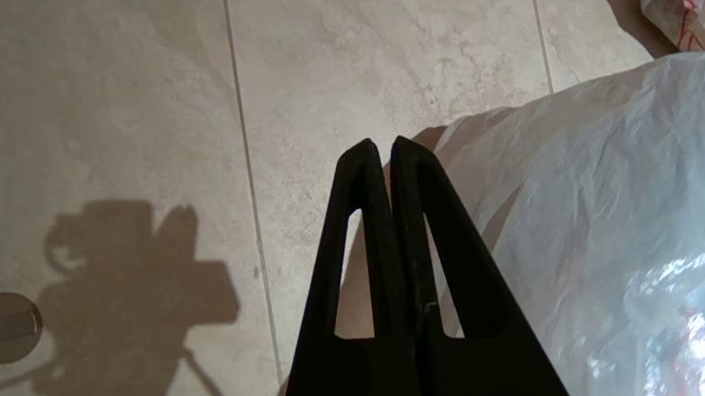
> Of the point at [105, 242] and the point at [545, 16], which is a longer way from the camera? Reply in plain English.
The more distant is the point at [545, 16].
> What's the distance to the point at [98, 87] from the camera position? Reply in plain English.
Close to 53.2 cm.
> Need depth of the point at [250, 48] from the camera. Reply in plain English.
Maybe 55.8 cm.
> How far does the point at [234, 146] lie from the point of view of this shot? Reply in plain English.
That's 54.6 cm.
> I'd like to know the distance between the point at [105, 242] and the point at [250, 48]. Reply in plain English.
The distance is about 22.1 cm.
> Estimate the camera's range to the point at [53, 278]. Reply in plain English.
50.8 cm or so.
